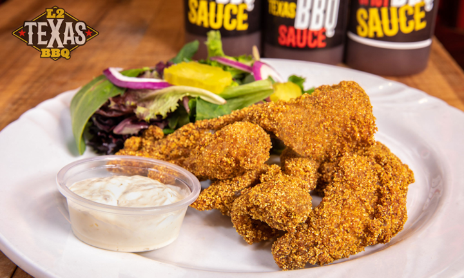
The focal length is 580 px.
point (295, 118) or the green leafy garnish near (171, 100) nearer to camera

Point (295, 118).

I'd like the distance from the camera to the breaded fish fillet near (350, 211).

Around 28.0 centimetres.

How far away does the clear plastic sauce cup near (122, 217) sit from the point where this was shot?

Around 27.6 centimetres.

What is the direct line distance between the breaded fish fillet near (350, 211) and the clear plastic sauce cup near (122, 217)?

Around 10.9 centimetres.

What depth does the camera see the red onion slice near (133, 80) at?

Around 37.2 centimetres.

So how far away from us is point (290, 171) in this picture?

Around 29.8 centimetres.

